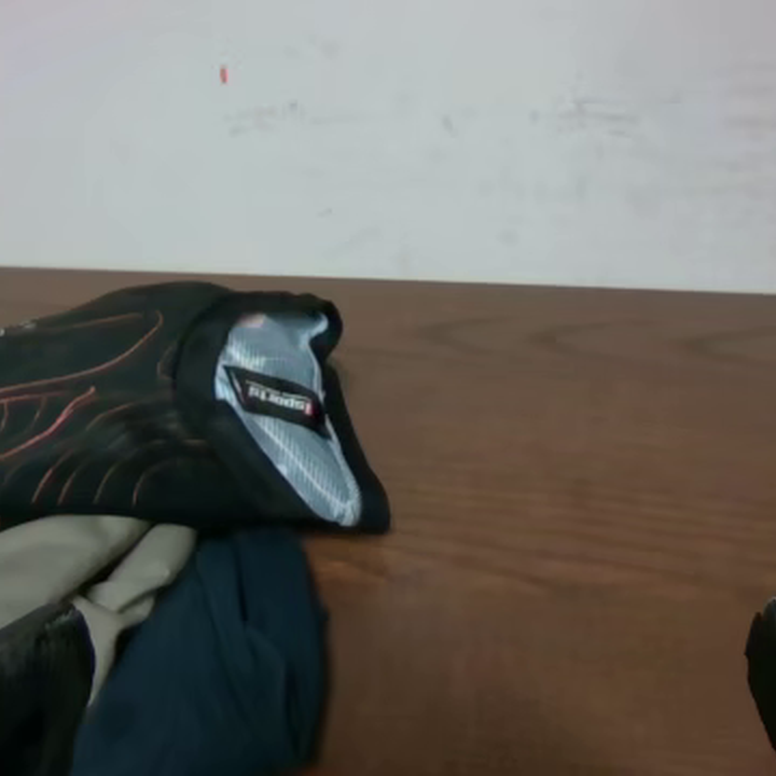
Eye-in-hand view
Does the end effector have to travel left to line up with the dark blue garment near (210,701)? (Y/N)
Y.
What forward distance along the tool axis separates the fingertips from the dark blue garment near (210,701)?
0.089 meters.
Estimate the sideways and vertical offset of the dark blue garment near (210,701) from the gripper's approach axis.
Left 0.069 meters, then down 0.120 meters.
